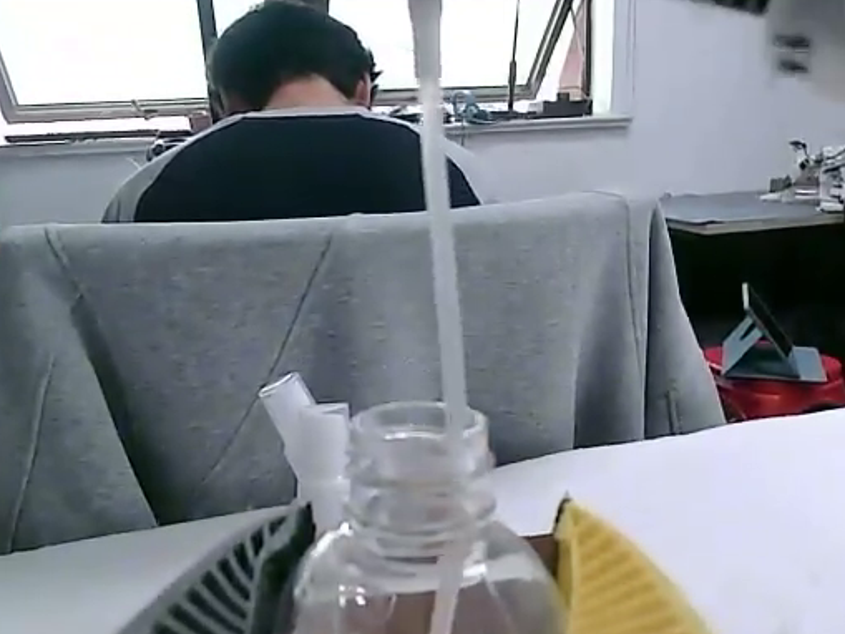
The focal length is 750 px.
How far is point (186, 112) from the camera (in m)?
2.43
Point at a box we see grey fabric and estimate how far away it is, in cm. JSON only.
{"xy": [128, 341], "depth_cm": 50.4}
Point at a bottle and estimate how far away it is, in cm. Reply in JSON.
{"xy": [372, 581], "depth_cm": 9.7}
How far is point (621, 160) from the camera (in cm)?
250.9
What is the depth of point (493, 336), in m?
0.54
